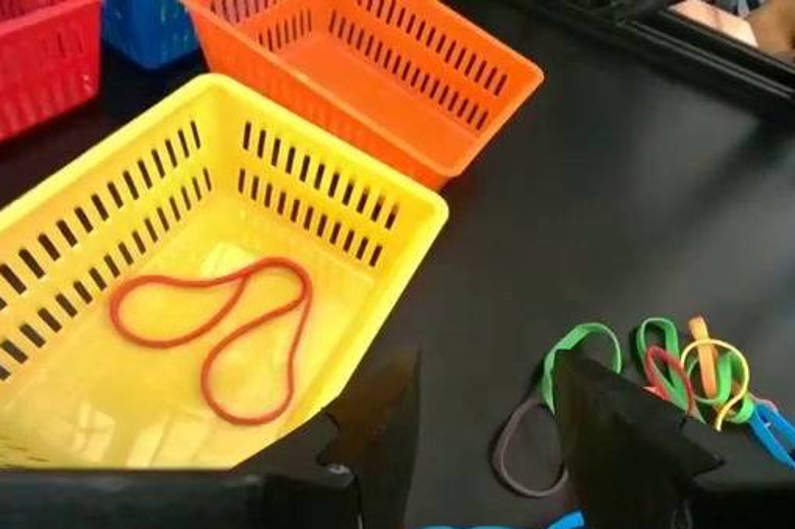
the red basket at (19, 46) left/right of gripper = left
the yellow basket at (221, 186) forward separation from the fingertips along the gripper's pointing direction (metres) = 0.134
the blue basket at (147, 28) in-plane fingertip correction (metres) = 0.150 left, 0.089 up
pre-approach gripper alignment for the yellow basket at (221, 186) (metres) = 0.111 left, 0.020 up
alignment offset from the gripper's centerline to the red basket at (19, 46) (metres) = 0.170 left, 0.076 up
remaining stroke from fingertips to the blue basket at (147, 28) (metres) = 0.167
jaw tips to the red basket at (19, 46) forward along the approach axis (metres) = 0.112
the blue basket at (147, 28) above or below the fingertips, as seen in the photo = above
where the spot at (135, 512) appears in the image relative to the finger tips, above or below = below
